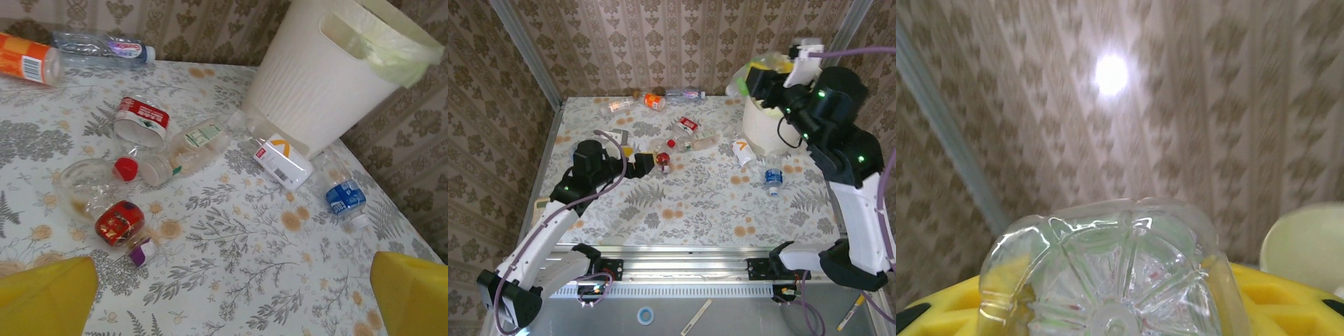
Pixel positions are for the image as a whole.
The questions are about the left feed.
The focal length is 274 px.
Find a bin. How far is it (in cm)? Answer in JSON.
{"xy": [309, 91], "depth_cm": 46.7}
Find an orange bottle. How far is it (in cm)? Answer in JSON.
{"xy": [21, 60], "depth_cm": 38.9}
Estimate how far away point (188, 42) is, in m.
0.63
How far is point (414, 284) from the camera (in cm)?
7.2
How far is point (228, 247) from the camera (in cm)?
40.6
